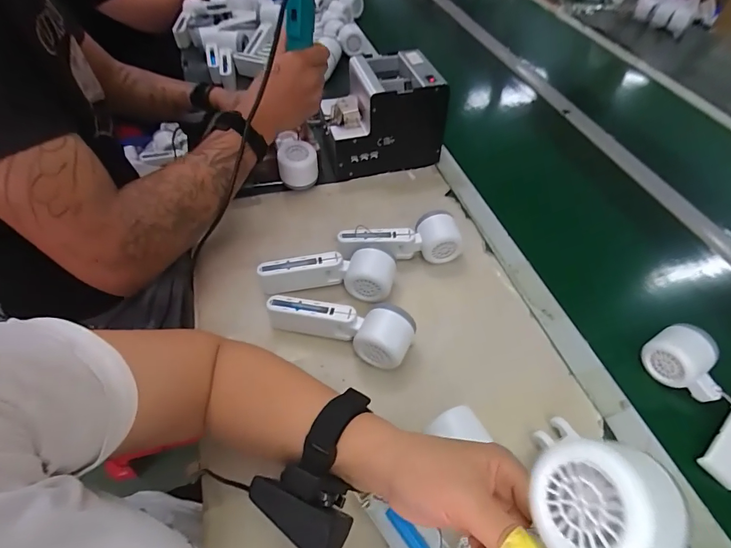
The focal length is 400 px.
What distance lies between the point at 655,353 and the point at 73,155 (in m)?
0.64

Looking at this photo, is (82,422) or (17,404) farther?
(82,422)

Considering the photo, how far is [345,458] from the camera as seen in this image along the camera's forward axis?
0.908ft

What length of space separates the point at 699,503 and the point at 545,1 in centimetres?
137.2

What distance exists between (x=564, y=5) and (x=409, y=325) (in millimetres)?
1247

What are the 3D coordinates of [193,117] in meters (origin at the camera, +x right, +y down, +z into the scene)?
(-0.274, -0.253, 0.667)

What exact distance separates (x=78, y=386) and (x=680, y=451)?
536 mm

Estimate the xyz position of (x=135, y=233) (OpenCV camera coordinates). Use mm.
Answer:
(-236, -42, 434)

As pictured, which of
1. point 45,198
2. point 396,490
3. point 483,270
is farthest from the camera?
point 483,270

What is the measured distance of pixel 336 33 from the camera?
2.889ft

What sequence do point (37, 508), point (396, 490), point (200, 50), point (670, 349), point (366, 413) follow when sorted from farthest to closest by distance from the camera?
point (200, 50) > point (670, 349) > point (366, 413) > point (396, 490) > point (37, 508)

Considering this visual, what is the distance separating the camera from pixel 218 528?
36.7cm

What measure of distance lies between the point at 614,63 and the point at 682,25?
1.443 feet

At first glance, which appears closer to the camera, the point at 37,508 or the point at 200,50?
the point at 37,508

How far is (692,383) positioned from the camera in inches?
16.36

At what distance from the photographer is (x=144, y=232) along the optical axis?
43.9 centimetres

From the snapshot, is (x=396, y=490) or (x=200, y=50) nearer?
(x=396, y=490)

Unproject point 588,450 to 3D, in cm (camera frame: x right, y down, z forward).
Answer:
(10.9, 8.6, 18.9)

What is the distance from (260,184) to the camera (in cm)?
64.3

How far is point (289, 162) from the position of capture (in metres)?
0.59

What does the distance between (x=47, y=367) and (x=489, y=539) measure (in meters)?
0.25

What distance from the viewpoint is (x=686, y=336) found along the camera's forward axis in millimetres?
426

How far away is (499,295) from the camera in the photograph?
51.9cm
